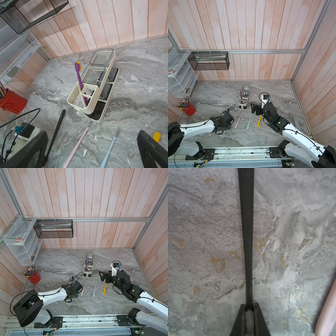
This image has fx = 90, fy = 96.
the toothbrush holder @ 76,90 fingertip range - 9 in.
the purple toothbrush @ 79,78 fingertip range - 8 in.
